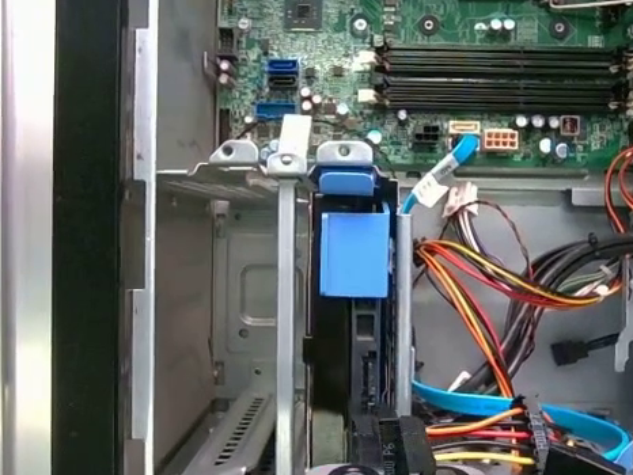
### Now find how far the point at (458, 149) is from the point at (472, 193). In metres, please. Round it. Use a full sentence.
Measured in 3D, the distance from the point at (472, 193) to the point at (458, 149) is 0.06 m.

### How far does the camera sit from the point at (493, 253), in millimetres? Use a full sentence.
In camera coordinates, the point at (493, 253) has a depth of 310 mm.

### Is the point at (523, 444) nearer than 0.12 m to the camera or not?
no

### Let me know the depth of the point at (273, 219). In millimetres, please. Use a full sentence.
The camera sees the point at (273, 219) at a depth of 323 mm.

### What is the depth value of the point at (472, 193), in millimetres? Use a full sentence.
In camera coordinates, the point at (472, 193) has a depth of 302 mm.

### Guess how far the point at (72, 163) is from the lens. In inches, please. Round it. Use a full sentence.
In this image, the depth of the point at (72, 163) is roughly 6 in.

